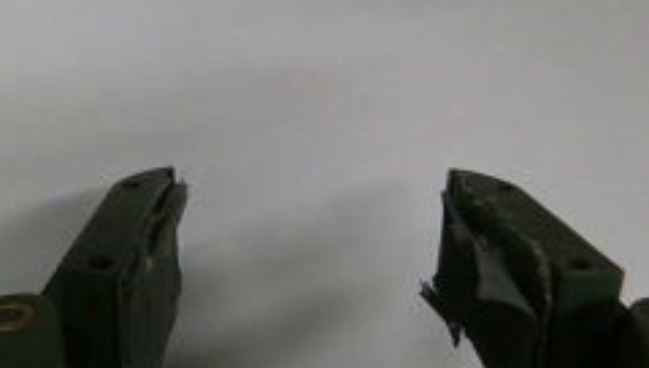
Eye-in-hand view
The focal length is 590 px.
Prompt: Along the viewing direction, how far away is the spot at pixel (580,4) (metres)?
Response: 0.209

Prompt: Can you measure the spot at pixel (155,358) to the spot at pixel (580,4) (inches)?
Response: 7.5

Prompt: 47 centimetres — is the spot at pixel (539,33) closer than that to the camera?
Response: Yes

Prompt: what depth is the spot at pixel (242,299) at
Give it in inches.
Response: 4.7

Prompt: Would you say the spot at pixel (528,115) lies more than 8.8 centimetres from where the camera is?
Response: Yes

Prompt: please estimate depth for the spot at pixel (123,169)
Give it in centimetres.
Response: 12.1

